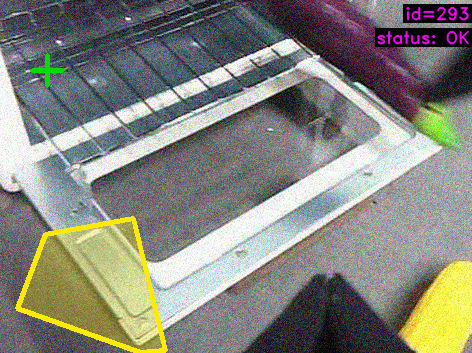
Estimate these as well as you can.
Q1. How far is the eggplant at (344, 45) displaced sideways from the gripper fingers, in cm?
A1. Right by 0.9 centimeters

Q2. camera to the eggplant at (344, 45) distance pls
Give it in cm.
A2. 36.7 centimeters

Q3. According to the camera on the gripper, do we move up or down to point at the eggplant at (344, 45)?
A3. Up

